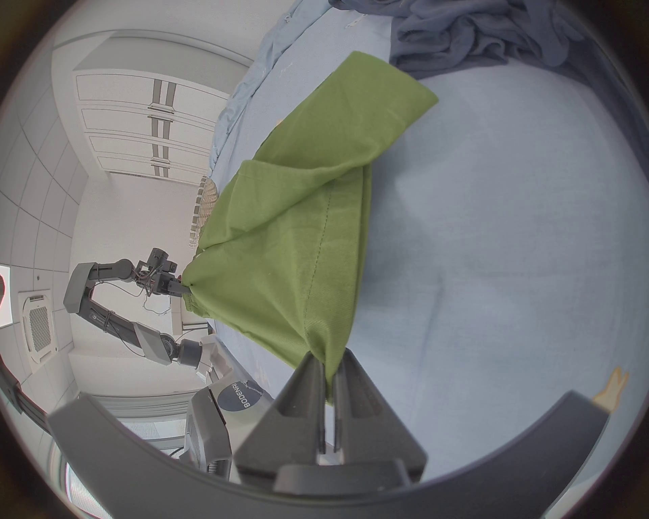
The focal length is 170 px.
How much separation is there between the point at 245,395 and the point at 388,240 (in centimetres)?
30.6

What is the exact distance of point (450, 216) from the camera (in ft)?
0.250

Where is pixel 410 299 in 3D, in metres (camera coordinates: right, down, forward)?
(0.048, 0.022, 0.090)

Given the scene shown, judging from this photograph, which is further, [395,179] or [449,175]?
[395,179]

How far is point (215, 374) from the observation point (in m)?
0.353

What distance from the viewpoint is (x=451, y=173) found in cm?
7.5

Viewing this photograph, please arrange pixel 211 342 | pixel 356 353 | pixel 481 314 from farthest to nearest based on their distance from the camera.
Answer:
1. pixel 211 342
2. pixel 356 353
3. pixel 481 314

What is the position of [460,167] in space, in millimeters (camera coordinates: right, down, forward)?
(72, -49, 71)

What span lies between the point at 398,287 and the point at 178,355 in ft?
1.949

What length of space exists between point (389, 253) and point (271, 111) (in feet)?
1.262

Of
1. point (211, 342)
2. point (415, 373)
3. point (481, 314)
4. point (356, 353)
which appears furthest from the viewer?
point (211, 342)

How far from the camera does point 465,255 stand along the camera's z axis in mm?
70

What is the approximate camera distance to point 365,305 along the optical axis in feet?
0.362

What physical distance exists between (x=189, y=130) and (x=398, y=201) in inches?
76.28

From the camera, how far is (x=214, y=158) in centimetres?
92.6

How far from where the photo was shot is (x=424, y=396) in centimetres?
7.7

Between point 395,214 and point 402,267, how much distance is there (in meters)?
0.032

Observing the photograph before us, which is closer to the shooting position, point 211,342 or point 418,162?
point 418,162

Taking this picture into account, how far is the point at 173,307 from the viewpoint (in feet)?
7.734

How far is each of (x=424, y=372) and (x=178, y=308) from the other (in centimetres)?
355.1

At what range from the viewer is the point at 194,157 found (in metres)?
1.443

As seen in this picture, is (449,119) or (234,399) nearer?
(449,119)

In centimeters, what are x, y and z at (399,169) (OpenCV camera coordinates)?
(4.7, -5.7, 9.8)
